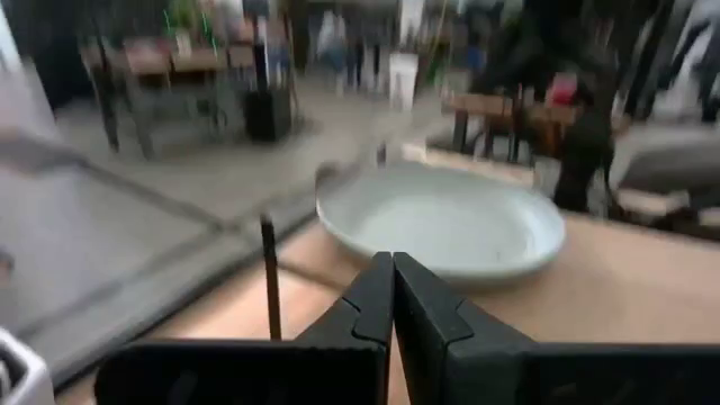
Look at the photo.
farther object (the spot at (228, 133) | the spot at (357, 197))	spot at (228, 133)
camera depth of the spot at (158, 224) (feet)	7.5
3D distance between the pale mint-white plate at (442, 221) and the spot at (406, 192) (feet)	0.2
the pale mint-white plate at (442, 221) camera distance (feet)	1.1
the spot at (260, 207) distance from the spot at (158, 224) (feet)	2.1
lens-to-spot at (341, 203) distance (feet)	1.1
